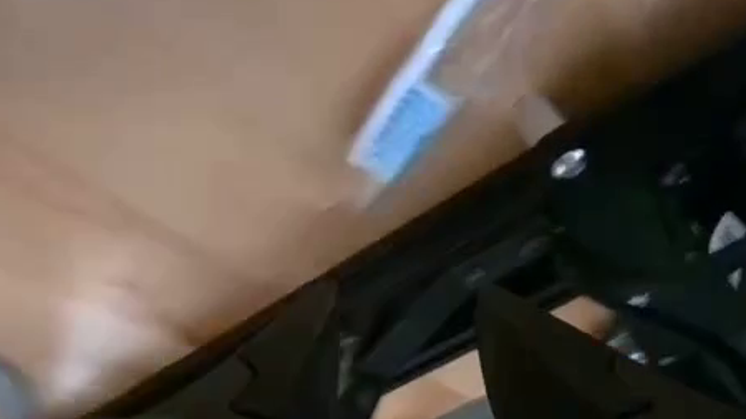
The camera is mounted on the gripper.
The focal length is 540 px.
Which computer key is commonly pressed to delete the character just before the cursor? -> The Backspace key
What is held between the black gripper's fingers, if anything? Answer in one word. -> Nothing
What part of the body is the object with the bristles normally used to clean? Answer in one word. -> Teeth
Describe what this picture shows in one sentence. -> A blurry view from a black gripper shows a white toothbrush with blue bristles on a tan surface.
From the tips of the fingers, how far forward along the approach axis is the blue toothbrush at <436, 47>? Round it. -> In the pointing direction, the distance still to close between the jaws and the blue toothbrush at <436, 47> is 5 cm.
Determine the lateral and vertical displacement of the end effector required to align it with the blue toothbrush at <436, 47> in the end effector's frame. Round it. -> Centering the claw on the blue toothbrush at <436, 47> means moving it 1 cm right and 5 cm up.
